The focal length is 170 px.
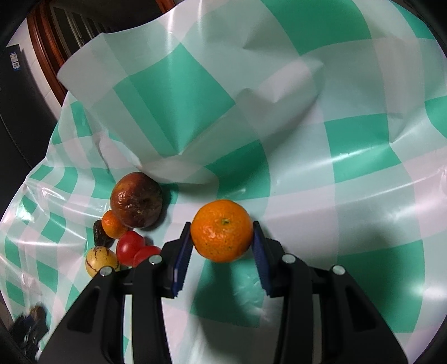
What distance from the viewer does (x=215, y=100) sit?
88mm

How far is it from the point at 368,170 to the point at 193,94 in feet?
0.414

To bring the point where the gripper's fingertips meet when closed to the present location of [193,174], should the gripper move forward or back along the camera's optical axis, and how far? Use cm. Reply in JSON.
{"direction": "forward", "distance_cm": 3.4}

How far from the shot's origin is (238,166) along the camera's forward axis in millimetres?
159

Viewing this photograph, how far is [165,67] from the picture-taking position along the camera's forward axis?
7.4 cm

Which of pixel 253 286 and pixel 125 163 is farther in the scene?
pixel 125 163

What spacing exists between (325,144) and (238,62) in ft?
0.290

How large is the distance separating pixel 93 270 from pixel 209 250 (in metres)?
0.144

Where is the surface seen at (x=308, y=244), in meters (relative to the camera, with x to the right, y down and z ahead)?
(0.056, 0.039, 0.100)

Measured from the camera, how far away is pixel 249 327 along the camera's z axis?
91 millimetres

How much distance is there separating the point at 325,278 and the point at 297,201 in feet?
0.221

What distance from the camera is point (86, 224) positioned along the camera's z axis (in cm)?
21.2

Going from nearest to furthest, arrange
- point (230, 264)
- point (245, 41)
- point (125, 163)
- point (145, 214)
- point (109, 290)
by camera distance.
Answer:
point (109, 290), point (245, 41), point (230, 264), point (145, 214), point (125, 163)

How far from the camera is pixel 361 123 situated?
93 millimetres

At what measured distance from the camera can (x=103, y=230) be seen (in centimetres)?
18.6

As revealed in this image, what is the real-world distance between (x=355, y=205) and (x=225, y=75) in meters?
0.110

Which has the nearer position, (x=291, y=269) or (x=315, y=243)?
(x=291, y=269)

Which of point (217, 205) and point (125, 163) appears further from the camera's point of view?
point (125, 163)

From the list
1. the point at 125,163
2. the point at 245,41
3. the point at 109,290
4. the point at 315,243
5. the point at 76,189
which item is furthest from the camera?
the point at 76,189

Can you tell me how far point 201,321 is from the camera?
0.104 m

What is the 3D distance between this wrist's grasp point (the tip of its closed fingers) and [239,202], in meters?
0.041

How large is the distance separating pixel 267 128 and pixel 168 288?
0.395ft

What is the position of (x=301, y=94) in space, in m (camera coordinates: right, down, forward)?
(0.052, -0.062, 0.097)

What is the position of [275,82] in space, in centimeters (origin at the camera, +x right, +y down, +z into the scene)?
(3.2, -6.4, 9.0)

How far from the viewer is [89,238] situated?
0.211m

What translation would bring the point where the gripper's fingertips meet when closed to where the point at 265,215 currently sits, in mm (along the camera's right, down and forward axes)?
(32, -12, 9)

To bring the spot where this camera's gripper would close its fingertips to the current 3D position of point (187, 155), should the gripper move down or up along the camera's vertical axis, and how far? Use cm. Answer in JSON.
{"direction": "up", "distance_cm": 5.7}
